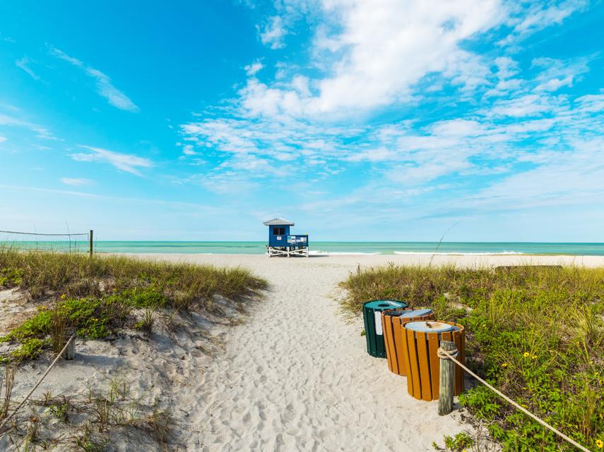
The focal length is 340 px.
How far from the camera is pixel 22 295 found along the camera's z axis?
6.94m

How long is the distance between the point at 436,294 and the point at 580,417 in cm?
555

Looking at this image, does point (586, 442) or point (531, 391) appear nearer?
point (586, 442)

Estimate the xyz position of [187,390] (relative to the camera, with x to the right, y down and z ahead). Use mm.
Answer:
(-1779, 2554, 5221)

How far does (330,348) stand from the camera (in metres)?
7.07

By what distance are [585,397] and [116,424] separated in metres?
5.32

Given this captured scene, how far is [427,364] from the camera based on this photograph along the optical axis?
4.74m

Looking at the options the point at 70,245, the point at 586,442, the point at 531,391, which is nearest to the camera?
the point at 586,442

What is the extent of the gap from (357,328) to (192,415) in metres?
4.48

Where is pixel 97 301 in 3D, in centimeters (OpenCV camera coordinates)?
(-408, 152, 667)

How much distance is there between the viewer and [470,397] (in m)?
4.43

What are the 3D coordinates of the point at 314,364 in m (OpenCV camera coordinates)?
(0.21, 2.58, 6.32)

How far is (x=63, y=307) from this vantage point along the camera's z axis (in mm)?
6025

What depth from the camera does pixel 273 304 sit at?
10.4 meters

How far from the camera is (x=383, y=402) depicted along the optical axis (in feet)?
16.7

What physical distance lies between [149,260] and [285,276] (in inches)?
233

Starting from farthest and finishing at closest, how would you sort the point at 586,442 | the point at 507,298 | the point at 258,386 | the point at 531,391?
the point at 507,298 → the point at 258,386 → the point at 531,391 → the point at 586,442

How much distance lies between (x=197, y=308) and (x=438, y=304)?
5804 mm

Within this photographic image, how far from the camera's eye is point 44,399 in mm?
3915

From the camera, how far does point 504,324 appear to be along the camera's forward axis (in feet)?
21.1

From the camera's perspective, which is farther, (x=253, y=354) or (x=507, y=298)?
(x=507, y=298)

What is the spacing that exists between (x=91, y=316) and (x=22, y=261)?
470cm

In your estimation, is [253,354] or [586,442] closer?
[586,442]
